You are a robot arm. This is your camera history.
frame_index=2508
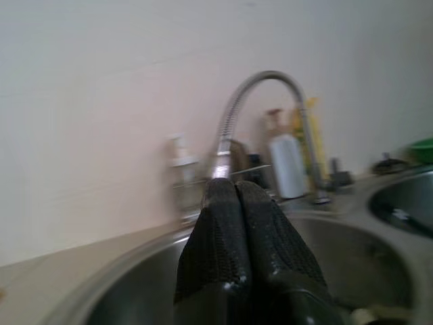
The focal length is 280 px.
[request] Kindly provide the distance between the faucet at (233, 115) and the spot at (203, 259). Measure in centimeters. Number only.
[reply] 34
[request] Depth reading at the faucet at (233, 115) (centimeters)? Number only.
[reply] 39
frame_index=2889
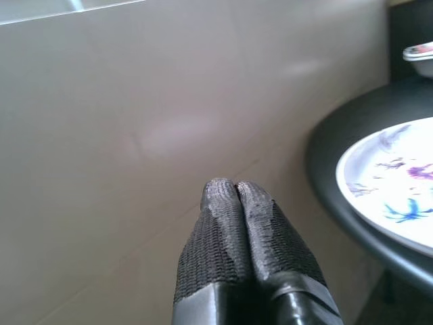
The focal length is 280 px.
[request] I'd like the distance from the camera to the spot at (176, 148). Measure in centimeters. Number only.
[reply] 31
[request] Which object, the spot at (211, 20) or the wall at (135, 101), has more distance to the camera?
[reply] spot at (211, 20)
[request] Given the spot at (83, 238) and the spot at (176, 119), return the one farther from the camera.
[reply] spot at (176, 119)
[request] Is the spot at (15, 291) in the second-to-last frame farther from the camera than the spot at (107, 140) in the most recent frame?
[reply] yes
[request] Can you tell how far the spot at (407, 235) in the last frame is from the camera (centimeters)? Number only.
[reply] 19
